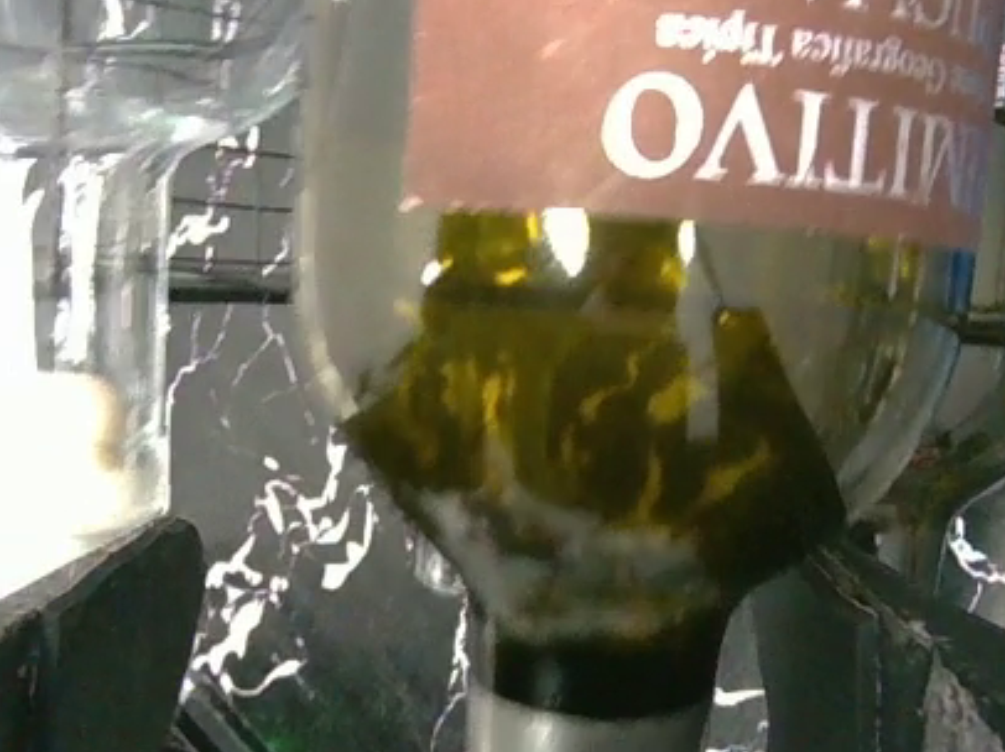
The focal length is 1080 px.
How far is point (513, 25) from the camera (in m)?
0.087
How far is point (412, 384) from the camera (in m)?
0.100
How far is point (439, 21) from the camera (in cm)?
9.0
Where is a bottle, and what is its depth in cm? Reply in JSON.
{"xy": [644, 119], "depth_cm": 8.6}
